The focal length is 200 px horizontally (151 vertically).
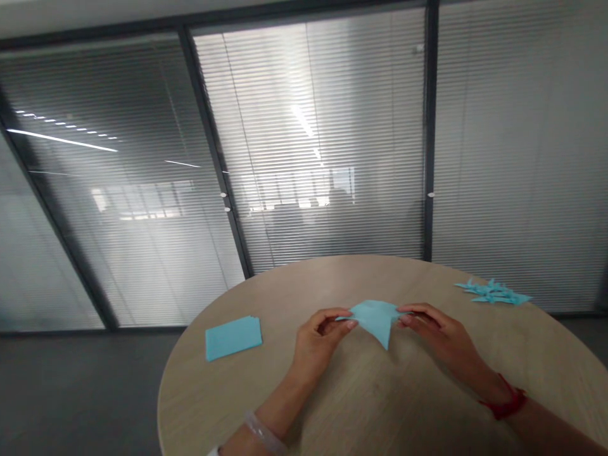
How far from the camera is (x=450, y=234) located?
3.495 ft

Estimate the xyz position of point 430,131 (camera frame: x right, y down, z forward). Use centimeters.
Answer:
(62.5, -63.5, 94.2)

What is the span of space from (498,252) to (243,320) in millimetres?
1345

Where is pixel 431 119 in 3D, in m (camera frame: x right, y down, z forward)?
(0.619, -0.703, 0.929)

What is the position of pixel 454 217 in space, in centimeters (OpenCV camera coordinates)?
(84.2, -7.5, 105.5)

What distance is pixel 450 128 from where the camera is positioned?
3.111 ft

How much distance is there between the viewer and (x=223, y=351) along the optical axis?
1.386 ft

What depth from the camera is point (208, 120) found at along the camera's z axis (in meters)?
1.071

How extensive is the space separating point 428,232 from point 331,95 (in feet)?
5.850

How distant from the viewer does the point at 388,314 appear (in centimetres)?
29.4

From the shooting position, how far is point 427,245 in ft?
3.682

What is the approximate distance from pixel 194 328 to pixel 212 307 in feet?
0.293

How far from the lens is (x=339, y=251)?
1907mm

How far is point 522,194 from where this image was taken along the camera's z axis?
3.174 ft

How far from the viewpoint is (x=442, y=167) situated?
3.274 feet

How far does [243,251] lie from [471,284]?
1141mm

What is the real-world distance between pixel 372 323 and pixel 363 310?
2.9 centimetres
